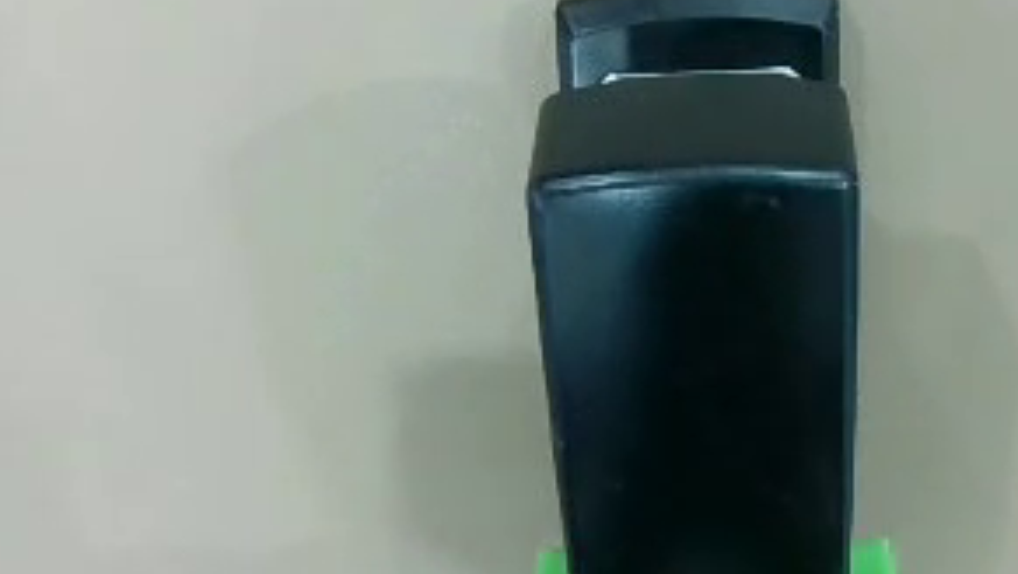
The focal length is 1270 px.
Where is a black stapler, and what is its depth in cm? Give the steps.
Location: (694, 460)
Opposite edges: (554, 444), (855, 444)
Size in pixels = 855 - 554 = 301 px
True size ≈ 2.5 cm
Distance = focal length × true size / size in pixels = 1270 × 2.5 / 301 = 10.5 cm
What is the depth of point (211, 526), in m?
0.172
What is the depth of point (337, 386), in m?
0.164
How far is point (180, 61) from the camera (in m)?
0.149
